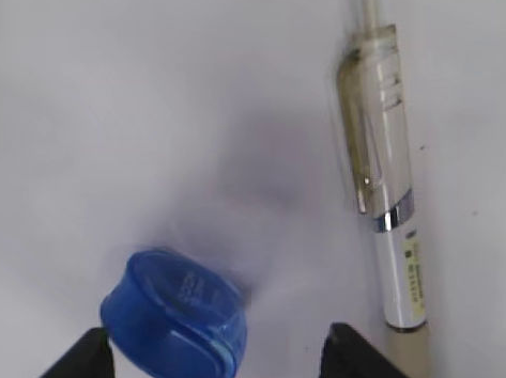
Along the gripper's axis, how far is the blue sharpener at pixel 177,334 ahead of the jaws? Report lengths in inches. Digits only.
0.3
